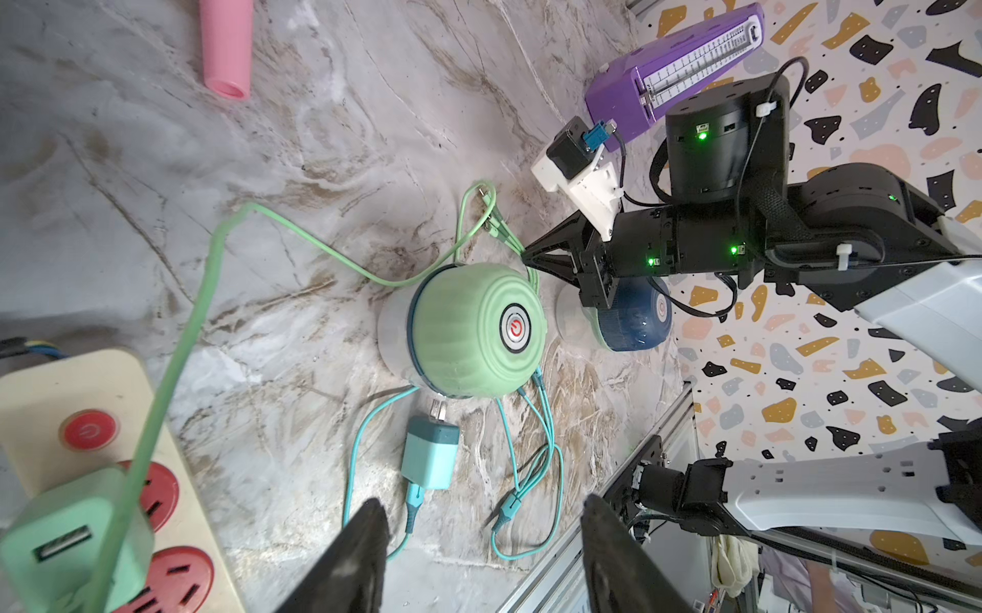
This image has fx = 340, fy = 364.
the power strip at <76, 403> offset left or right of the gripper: 0.177 metres left.
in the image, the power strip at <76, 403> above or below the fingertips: Above.
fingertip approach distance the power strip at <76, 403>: 0.055 metres.
